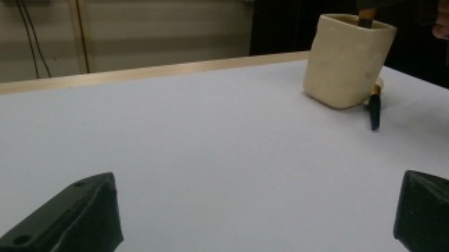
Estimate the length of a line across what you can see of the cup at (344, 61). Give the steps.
True size ≈ 9.6 cm
Edges: (309, 51), (378, 71)
Apparent size = √((378 - 309)² + (71 - 51)²) = 72 px
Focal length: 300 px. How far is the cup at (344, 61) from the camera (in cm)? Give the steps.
Distance = focal length × true size / apparent size = 300 × 9.6 / 72 = 40.0 cm
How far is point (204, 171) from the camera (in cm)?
27.6
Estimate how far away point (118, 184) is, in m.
0.249
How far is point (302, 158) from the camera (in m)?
0.312
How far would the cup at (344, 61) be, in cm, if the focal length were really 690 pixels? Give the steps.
Distance = focal length × true size / apparent size = 690 × 9.6 / 72 = 92.0 cm
